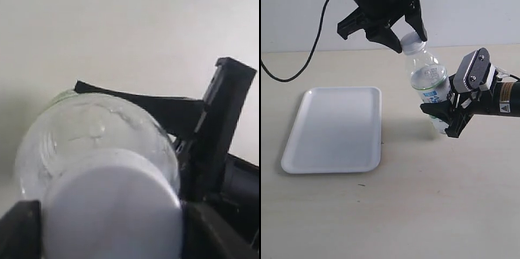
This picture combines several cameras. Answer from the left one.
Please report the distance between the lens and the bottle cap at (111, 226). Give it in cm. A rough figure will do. 11 cm or so.
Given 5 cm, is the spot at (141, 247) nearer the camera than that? No
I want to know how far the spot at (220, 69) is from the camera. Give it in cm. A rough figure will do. Somewhere near 25 cm.
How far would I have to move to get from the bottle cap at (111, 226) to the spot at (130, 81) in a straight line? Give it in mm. The distance is about 278 mm.
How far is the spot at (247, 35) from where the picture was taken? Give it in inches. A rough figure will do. Approximately 18 in.
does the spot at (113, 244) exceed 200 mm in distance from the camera No
